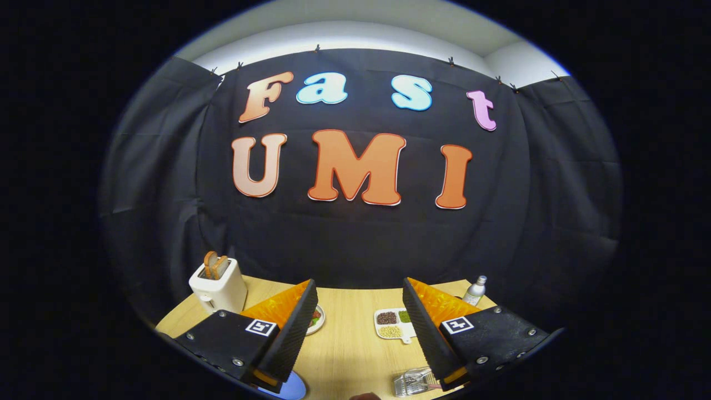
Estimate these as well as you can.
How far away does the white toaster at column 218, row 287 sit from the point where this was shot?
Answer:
The distance between the lens and the white toaster at column 218, row 287 is 0.307 m.
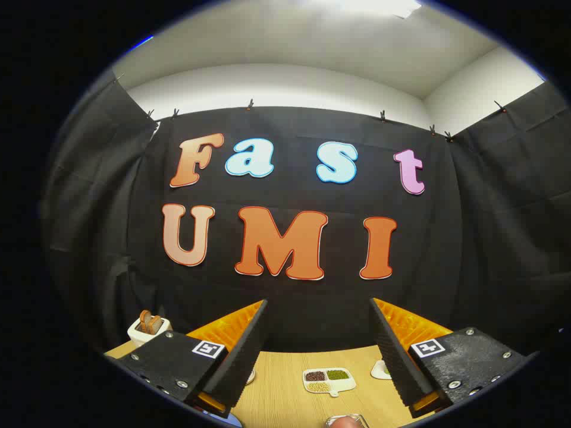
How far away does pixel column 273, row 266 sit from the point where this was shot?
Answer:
The distance between the lens and pixel column 273, row 266 is 0.711 m.
